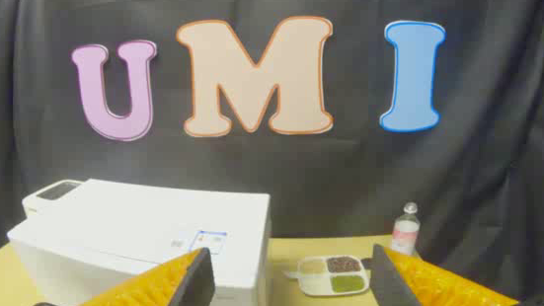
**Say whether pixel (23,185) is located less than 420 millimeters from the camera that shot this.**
no

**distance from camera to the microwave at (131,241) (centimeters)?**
43.5 centimeters

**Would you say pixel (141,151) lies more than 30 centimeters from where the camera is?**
yes

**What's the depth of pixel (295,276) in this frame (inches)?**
26.9 inches

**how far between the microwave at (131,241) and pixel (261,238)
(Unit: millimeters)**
201 millimeters

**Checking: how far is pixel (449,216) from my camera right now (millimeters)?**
806 millimeters

